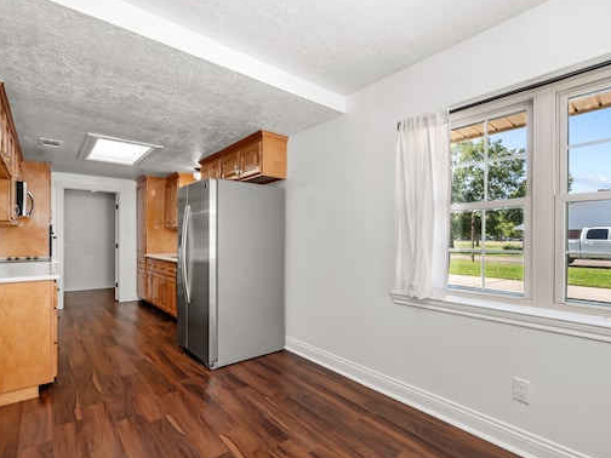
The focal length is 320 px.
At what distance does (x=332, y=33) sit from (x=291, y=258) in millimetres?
2265

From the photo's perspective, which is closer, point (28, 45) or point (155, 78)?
point (28, 45)

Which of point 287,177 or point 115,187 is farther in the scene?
point 115,187

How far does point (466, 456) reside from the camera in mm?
1780

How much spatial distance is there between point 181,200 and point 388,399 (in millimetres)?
2925

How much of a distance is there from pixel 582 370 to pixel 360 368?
1.58 meters

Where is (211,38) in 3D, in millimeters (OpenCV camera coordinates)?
(-615, -1255, 2138)

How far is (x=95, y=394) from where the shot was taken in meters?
2.55

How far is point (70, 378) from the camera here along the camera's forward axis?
2832mm

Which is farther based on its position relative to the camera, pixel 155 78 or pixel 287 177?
pixel 287 177

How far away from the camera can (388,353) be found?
8.30 ft

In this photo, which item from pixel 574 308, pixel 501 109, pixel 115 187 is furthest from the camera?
pixel 115 187

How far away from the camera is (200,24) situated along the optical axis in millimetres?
1999

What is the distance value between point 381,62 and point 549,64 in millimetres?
1079

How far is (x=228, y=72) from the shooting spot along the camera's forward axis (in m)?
2.27

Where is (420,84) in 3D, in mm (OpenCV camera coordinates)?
(863, -1083, 2370)

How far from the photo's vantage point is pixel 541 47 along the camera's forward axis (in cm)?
177

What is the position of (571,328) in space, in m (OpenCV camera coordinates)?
(1.41, 0.53, 1.62)

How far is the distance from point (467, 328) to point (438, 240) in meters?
0.62

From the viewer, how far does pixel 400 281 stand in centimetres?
238

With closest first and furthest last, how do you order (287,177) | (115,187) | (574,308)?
(574,308), (287,177), (115,187)

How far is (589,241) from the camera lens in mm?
1709

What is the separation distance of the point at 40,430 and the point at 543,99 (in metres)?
3.78
